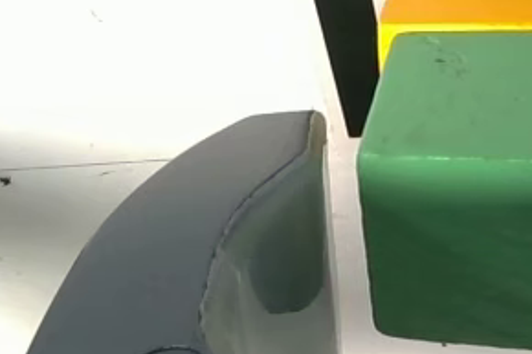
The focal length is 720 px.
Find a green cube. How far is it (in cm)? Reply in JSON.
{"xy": [499, 151], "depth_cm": 9.9}
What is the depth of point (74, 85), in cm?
26.4
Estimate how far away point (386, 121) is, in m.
0.108
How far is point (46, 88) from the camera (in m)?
0.268
